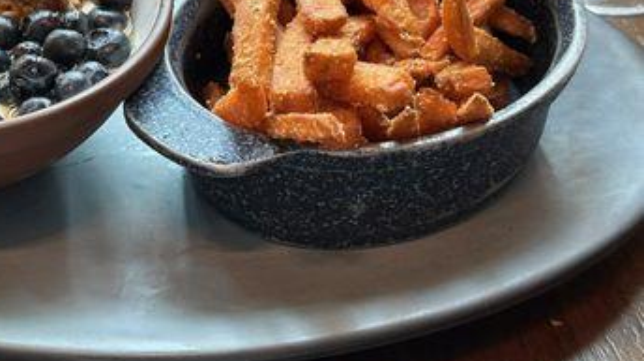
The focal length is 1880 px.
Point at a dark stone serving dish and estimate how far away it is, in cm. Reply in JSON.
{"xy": [362, 173], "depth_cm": 58.0}
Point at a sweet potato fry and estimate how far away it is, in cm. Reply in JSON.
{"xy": [255, 30], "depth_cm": 60.5}
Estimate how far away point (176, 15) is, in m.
0.652
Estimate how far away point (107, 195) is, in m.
0.633
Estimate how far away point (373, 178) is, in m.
0.583
